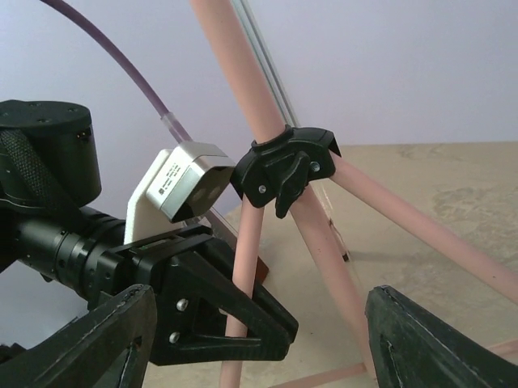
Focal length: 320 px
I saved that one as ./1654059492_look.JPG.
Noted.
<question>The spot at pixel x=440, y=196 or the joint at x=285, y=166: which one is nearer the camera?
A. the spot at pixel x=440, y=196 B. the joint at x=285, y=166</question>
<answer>B.</answer>
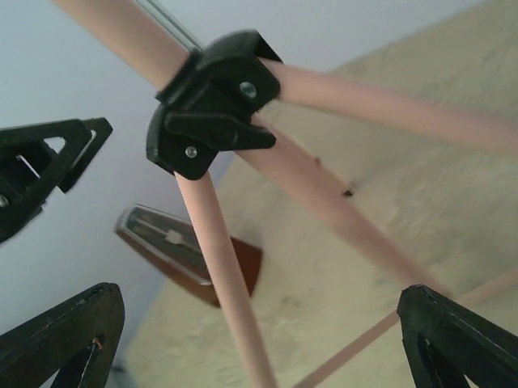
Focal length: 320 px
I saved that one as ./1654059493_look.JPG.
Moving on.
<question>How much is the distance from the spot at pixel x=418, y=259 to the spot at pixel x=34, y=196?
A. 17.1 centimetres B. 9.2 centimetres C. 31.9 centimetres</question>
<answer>C.</answer>
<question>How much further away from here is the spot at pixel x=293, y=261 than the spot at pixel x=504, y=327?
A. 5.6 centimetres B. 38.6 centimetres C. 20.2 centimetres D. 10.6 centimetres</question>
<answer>C.</answer>
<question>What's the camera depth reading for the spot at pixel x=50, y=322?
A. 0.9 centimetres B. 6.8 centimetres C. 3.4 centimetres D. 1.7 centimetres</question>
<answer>B.</answer>
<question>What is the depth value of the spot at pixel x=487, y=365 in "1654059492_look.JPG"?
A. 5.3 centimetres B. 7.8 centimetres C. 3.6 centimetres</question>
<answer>A.</answer>
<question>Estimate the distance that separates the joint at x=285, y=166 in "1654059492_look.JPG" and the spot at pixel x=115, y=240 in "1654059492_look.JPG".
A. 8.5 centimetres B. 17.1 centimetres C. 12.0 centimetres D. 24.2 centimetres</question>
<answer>C.</answer>
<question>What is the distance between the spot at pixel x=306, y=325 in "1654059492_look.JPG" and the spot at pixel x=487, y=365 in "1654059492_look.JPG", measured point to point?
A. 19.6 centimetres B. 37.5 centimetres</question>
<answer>B.</answer>
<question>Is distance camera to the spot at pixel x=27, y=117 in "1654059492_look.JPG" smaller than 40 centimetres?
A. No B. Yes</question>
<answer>B.</answer>
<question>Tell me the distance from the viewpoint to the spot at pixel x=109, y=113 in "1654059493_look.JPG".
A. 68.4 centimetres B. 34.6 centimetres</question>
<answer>A.</answer>
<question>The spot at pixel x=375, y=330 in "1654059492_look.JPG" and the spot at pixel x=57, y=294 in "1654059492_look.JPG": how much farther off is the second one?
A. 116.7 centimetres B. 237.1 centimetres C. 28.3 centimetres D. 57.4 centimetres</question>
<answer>D.</answer>
